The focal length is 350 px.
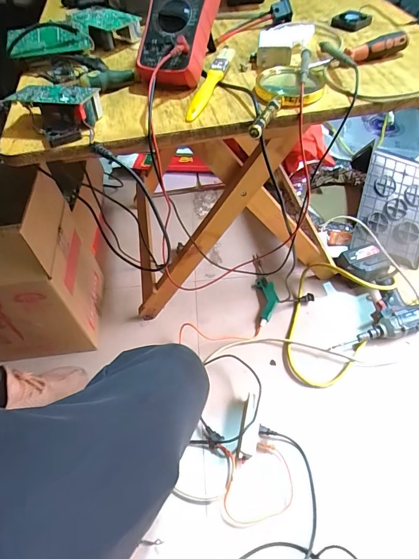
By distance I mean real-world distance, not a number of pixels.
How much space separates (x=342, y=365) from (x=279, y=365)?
141 millimetres

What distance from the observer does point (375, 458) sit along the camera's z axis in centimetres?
69.6

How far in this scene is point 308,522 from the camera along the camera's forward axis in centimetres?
62.7

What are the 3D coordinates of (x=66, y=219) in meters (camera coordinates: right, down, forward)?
(-0.306, -0.128, 0.754)

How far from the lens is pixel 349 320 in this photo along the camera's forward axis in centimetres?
85.8

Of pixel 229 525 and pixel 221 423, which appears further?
pixel 221 423

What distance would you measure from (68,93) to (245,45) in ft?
1.085

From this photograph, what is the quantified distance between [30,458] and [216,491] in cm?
43.9

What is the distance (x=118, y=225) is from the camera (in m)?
1.195

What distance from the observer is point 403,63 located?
503 millimetres

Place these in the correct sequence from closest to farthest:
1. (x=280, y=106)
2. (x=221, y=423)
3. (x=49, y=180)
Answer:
1. (x=280, y=106)
2. (x=49, y=180)
3. (x=221, y=423)

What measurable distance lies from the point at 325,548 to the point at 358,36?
0.850 metres

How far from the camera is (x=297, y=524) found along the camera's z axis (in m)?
0.626

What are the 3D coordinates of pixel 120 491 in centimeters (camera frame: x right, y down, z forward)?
(-8.4, 20.0, 33.1)

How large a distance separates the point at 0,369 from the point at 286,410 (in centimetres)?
58.5

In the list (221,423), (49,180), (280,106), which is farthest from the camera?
(221,423)

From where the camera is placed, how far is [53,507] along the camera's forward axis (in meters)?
0.307

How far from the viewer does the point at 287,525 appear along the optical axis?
62.7cm

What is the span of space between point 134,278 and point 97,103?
60.7 centimetres

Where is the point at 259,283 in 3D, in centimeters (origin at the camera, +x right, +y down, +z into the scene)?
(13.2, 1.0, 93.2)

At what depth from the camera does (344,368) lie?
0.789 m

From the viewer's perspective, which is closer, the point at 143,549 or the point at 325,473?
the point at 143,549

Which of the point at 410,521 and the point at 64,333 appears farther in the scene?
the point at 64,333
